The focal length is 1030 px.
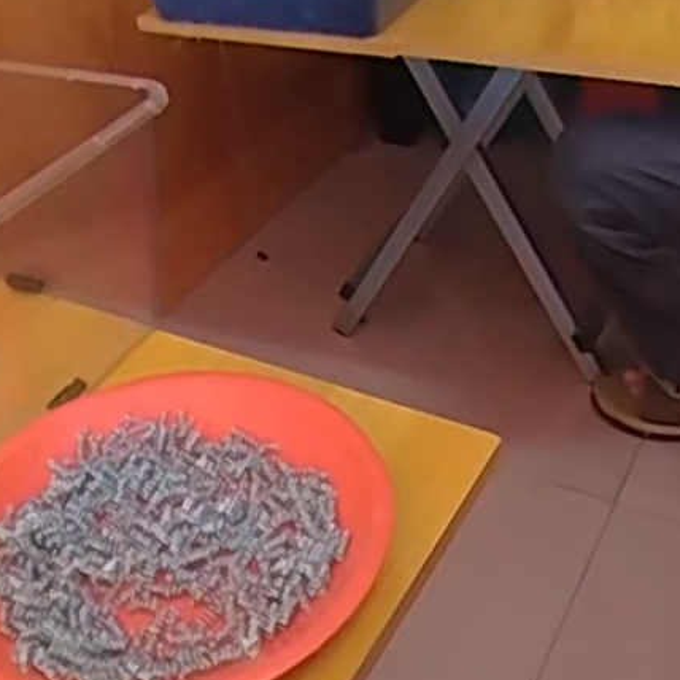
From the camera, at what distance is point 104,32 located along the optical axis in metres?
1.233

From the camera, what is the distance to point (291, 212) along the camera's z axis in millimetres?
1596

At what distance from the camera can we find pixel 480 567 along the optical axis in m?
1.114

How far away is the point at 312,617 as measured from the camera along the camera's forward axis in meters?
0.426

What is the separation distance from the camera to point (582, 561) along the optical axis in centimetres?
113.7

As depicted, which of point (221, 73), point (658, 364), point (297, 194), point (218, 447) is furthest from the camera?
point (297, 194)

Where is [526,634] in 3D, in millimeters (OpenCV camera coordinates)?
(187, 294, 1055)

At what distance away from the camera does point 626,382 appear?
1.259 meters

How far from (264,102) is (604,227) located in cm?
63.8

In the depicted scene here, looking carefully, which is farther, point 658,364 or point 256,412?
point 658,364

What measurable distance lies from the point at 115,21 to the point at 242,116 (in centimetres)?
24.9

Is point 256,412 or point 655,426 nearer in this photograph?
point 256,412

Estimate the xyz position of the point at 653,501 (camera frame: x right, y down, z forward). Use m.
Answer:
(0.352, 0.180, 1.175)

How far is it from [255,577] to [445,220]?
1136 mm

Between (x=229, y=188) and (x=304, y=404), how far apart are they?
1080 mm

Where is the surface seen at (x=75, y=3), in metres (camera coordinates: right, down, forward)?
(-0.312, -0.396, 1.197)

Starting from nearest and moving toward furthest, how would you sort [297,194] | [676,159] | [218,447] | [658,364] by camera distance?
1. [218,447]
2. [676,159]
3. [658,364]
4. [297,194]

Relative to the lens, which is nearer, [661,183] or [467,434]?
[467,434]

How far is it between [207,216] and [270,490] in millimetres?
1144

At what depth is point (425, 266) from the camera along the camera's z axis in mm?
1612

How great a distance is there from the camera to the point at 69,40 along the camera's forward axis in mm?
1214

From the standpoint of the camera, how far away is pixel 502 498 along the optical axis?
119.0 centimetres

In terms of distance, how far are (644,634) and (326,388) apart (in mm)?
657
